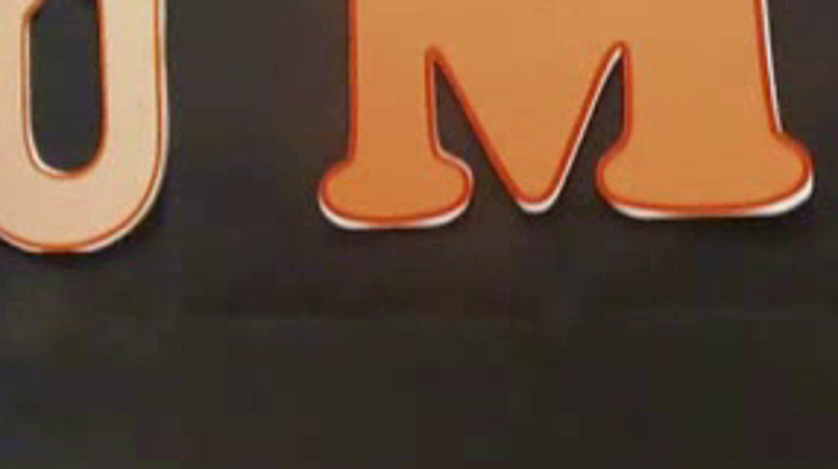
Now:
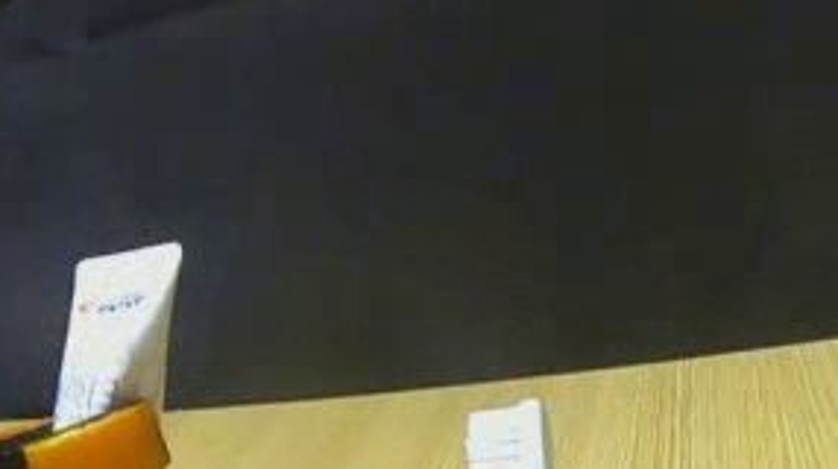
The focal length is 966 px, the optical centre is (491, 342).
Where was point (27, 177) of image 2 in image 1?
[98, 406]
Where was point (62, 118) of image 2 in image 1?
[146, 370]
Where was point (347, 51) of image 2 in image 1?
[398, 373]
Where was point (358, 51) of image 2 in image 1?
[407, 375]
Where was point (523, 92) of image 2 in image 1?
[529, 428]
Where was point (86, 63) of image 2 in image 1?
[176, 331]
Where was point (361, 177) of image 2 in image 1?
out of view
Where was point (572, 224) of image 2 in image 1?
out of view
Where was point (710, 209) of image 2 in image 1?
out of view
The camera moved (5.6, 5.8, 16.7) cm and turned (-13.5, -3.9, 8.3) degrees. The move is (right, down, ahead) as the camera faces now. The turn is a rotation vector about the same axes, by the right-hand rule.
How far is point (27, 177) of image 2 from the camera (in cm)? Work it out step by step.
Match in image 1: (98, 406)
Lens distortion: too large to triangulate
Depth ~ 63.3 cm
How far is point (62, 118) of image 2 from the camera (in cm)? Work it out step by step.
Match in image 1: (146, 370)
Lens distortion: too large to triangulate
Depth ~ 60.3 cm
